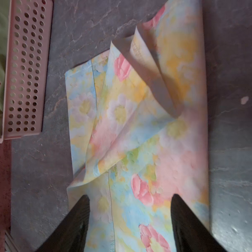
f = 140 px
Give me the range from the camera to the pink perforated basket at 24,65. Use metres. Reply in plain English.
Depth: 0.317 m.
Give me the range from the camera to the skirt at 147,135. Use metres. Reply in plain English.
Depth: 0.156 m.
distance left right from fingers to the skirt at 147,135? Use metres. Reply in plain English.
0.023 m right, approximately.
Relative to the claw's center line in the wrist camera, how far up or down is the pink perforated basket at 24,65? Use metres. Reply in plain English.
Just 0.052 m up.
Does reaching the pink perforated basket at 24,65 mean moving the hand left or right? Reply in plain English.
Left, I think.
